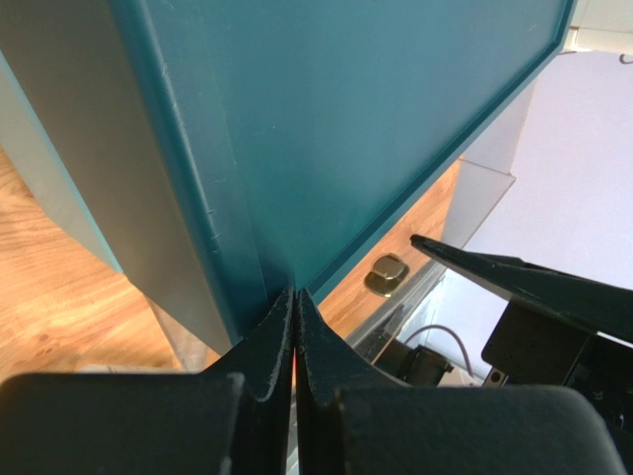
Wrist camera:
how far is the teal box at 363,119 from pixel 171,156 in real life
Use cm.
7.8 cm
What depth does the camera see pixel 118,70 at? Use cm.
8.0 cm
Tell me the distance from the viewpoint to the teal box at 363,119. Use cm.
14.6 cm
